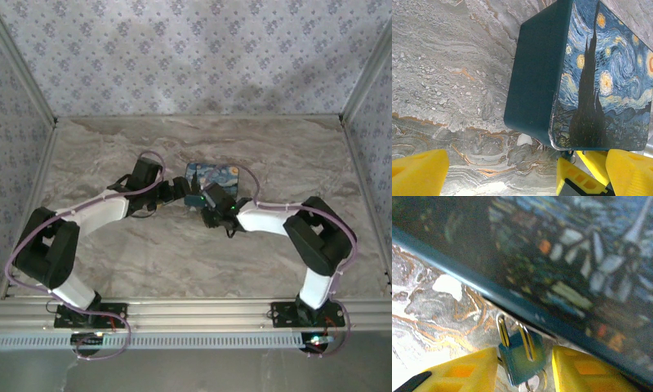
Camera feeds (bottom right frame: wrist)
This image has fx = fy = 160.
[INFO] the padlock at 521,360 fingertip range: 7 mm
